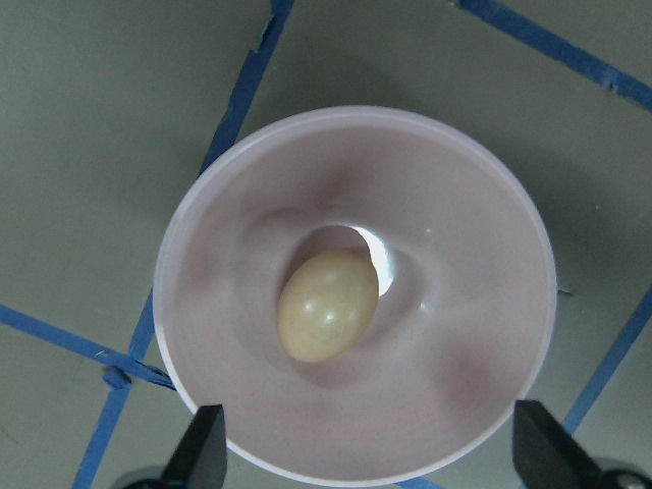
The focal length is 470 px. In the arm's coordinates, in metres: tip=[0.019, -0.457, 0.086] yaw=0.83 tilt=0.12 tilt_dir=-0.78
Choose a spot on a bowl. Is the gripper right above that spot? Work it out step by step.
Bowl: at (453, 345)
Spot straight below the gripper: (356, 343)
Offset right in the picture ~ 0.046 m
Offset up in the picture ~ -0.005 m
Picture right, in the arm's axes = (cos(yaw), sin(yaw)) = (cos(0.83), sin(0.83)) = (0.675, 0.738)
Picture up, in the arm's axes = (-sin(yaw), cos(yaw)) = (-0.738, 0.675)
Move = offset right * picture right + offset up * picture up = 0.046 * (0.675, 0.738) + (-0.005) * (-0.738, 0.675) = (0.035, 0.031) m
New position = tip + move = (0.019, -0.457) + (0.035, 0.031) = (0.054, -0.426) m
Distance to move = sqrt(0.035**2 + 0.031**2) = 0.047 m
Lined up (within 0.02 m)? 0.047 >= 0.02, so no
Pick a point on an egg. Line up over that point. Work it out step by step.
Egg: at (329, 297)
Spot straight below the gripper: (356, 343)
Offset right in the picture ~ -0.012 m
Offset up in the picture ~ 0.024 m
Picture right, in the arm's axes = (cos(yaw), sin(yaw)) = (cos(0.83), sin(0.83)) = (0.675, 0.738)
Picture up, in the arm's axes = (-sin(yaw), cos(yaw)) = (-0.738, 0.675)
Move = offset right * picture right + offset up * picture up = -0.012 * (0.675, 0.738) + 0.024 * (-0.738, 0.675) = (-0.026, 0.007) m
New position = tip + move = (0.019, -0.457) + (-0.026, 0.007) = (-0.007, -0.450) m
Distance to move = sqrt((-0.026)**2 + 0.007**2) = 0.027 m
Lined up to begin with (within 0.02 m)? 0.027 >= 0.02, so no
